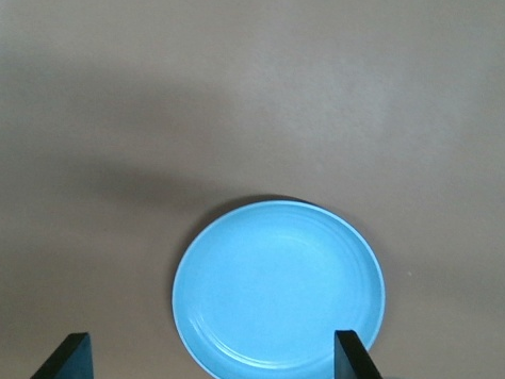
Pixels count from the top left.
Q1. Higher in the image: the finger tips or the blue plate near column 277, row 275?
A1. the blue plate near column 277, row 275

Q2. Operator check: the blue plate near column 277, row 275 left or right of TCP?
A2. right

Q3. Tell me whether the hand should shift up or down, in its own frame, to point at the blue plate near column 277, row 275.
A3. down

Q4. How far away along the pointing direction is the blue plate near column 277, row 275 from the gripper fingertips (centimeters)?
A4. approximately 23.0 cm

